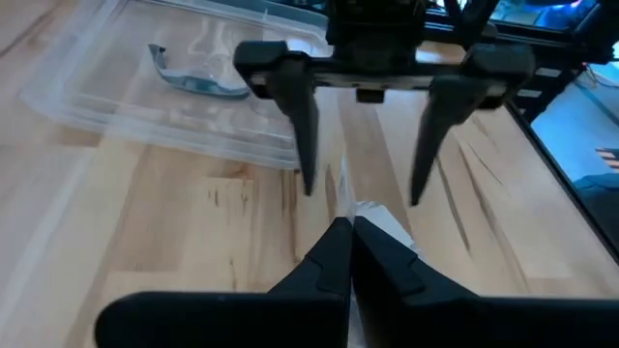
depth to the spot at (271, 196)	26.0 cm
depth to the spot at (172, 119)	29.9 cm
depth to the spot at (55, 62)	32.4 cm
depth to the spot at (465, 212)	28.2 cm
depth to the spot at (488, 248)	26.1 cm
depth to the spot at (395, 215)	26.8 cm
